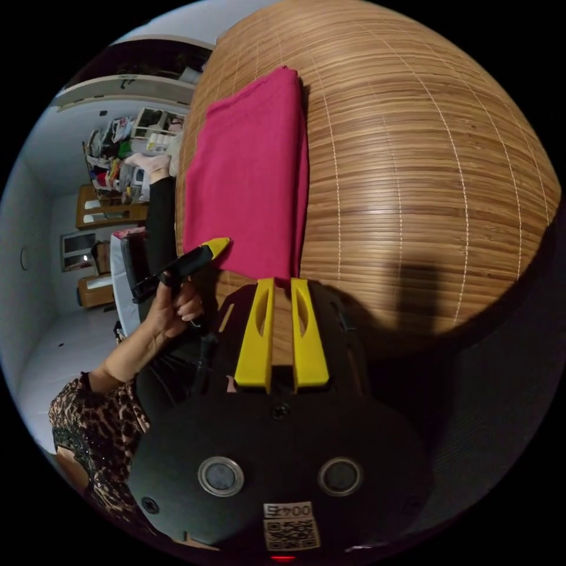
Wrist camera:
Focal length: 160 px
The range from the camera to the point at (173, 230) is 20 in.
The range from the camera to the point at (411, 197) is 5 in.
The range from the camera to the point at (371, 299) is 7 in.
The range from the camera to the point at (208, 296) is 16 in.
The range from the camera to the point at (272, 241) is 9 in.
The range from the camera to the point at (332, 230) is 7 in.
